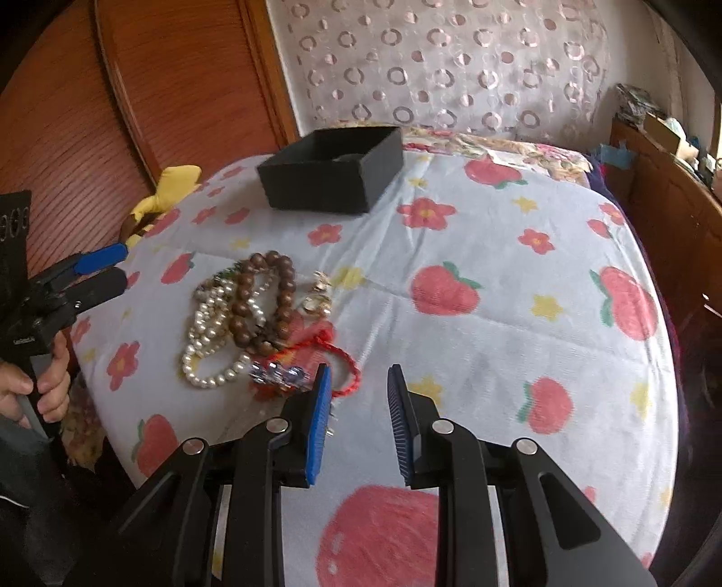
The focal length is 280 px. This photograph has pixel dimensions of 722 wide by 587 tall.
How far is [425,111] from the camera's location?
1616 millimetres

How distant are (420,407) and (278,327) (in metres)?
0.117

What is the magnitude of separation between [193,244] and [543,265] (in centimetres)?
37.1

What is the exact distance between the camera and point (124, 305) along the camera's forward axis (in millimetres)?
247

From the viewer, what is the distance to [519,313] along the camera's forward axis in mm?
166

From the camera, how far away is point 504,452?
0.065m

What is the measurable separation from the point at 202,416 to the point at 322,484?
9.2 cm

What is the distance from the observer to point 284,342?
175mm

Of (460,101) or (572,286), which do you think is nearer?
(572,286)

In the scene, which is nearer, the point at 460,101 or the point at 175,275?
the point at 175,275

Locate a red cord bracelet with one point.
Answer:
(343, 361)

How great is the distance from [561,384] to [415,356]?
0.311 feet

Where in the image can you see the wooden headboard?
[181, 90]

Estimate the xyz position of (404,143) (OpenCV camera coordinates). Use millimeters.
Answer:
(201, -710, 1066)

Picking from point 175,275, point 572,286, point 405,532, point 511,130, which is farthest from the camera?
point 511,130

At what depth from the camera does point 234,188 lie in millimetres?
379

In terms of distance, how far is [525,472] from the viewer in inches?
2.02

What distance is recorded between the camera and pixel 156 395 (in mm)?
165

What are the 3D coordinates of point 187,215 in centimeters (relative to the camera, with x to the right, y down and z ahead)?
(-26.9, -14.1, 36.0)
